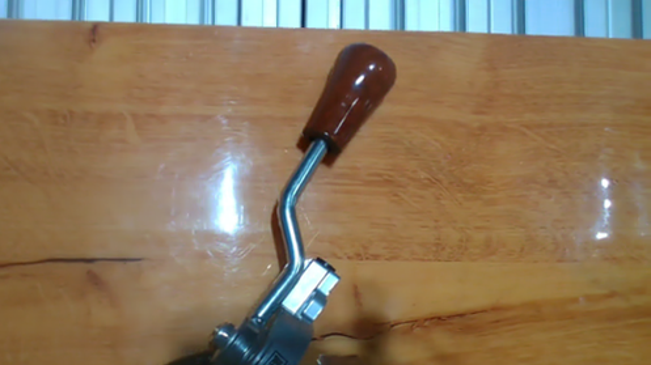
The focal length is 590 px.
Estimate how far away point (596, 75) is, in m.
0.43
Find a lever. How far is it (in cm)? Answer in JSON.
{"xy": [260, 348], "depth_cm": 32.7}
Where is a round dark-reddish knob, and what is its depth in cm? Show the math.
Pixel: (360, 79)
Edges: (326, 140), (377, 49)
Size in pixels = √((377 - 326)² + (140 - 49)²) = 104 px
True size ≈ 6.8 cm
Distance = focal length · true size / size in pixels = 590 · 6.8 / 104 = 38.6 cm
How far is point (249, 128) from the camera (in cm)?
41.9
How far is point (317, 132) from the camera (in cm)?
38.0
